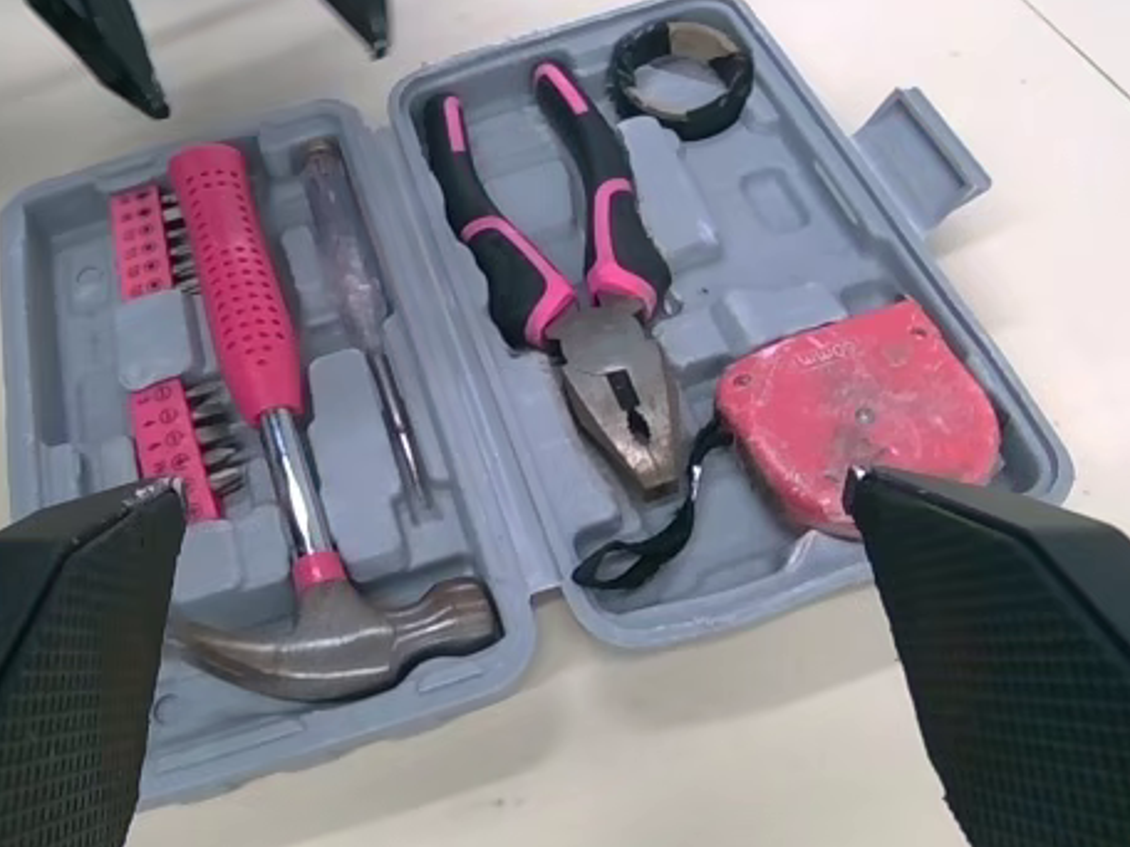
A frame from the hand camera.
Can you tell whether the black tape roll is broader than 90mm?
no

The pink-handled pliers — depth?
About 252mm.

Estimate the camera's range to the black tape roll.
The black tape roll sits about 313mm away.

